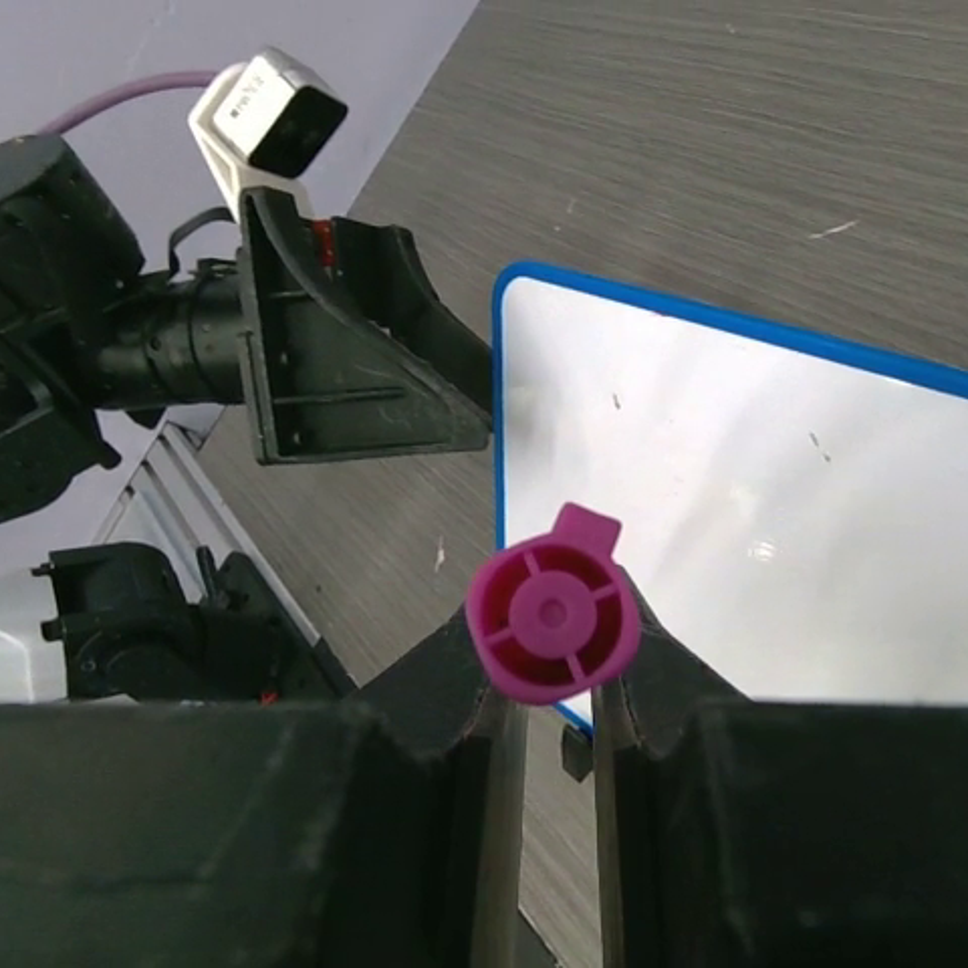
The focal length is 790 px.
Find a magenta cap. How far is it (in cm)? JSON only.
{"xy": [553, 616], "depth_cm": 8.1}
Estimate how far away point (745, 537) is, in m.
0.266
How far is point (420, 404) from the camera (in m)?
0.295
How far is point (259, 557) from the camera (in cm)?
59.5
